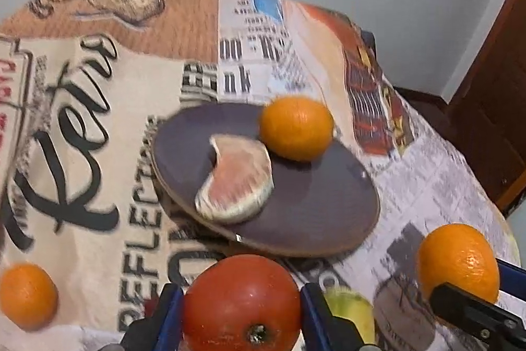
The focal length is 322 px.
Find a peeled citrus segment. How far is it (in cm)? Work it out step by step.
Location: (236, 186)
Edges: (209, 174), (271, 191)
Apparent size = sqrt((271 - 209)^2 + (191 - 174)^2) = 64 px
Actual size ≈ 4.4 cm
Distance = focal length * actual size / apparent size = 322 * 4.4 / 64 = 22.1 cm
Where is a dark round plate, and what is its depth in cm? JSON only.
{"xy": [311, 216], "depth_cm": 24.7}
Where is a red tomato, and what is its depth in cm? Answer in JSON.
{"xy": [243, 309], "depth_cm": 10.5}
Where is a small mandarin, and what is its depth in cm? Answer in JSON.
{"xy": [28, 295], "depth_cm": 14.2}
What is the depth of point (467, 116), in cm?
169.4
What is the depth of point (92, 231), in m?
0.19
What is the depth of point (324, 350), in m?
0.08
